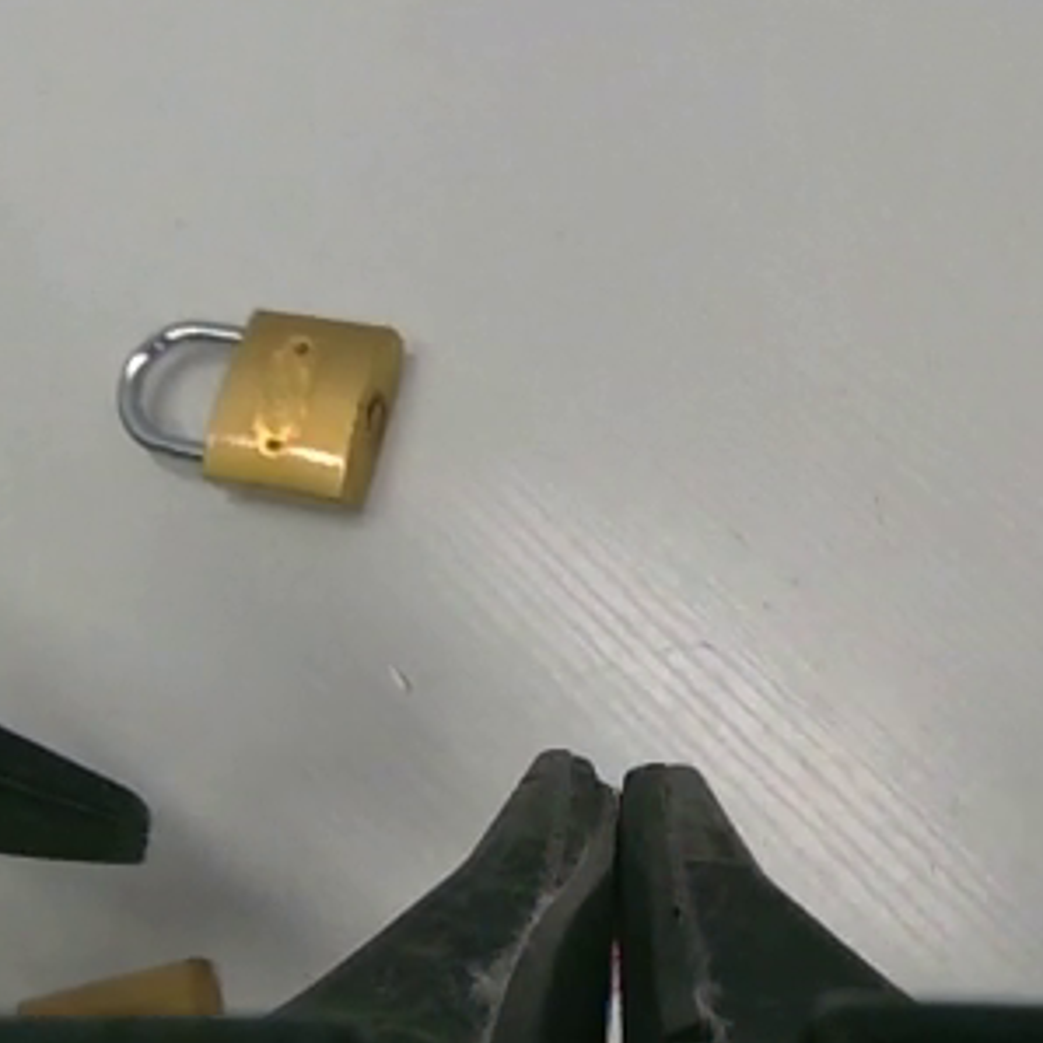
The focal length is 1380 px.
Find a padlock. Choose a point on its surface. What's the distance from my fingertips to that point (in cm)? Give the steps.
Where the fingertips would meet: pixel (619, 785), depth ≈ 14.9 cm
Padlock: pixel (292, 407), depth ≈ 34.1 cm
Forward = object depth - fingertip depth = 34.1 - 14.9 = 19.2 cm
Right of the fingertips ≈ -8.4 cm
Down from the fingertips ≈ -6.9 cm
Straight-line distance = √(forward² + right² + down²) = √(19.2² + (-8.4)² + (-6.9)²) = 22.1 cm
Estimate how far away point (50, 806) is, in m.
0.227
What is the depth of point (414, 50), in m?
0.381
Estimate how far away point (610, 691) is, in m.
0.326
